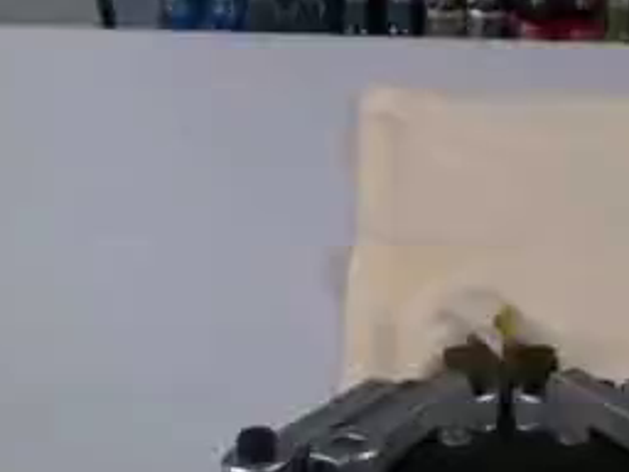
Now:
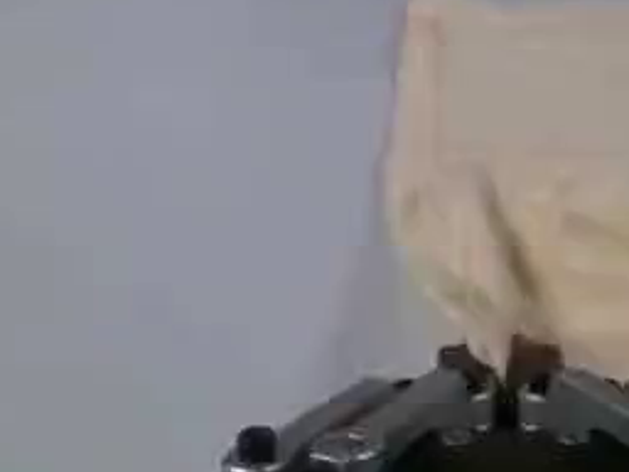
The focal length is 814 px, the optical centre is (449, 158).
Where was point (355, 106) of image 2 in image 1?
[262, 257]
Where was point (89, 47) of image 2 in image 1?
out of view
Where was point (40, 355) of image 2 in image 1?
out of view
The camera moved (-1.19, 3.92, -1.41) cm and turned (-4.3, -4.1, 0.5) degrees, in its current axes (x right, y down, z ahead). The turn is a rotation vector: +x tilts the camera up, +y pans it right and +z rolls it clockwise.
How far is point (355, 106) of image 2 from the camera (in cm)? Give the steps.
Same point in image 1: (262, 257)
Lens distortion: small
Without the rotation = (262, 257) rotated by (4.3, 4.1, -0.5) degrees = (324, 196)
Parallax in y = 196 − 106 = 90 px
Pixels from centre = 196 − 158 = 38 px
Depth = (focal length × move down − pixels from centre × move ahead) ÷ parallax = (814 × 3.92 − 38 × (-1.41)) ÷ 90 = (3190.88 − (-53.58)) ÷ 90 = 3244.46 ÷ 90 = 36.0 cm
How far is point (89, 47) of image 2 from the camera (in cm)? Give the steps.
Same point in image 1: out of view, so can't triangulate
Depth by eye ≈ 41.2 cm
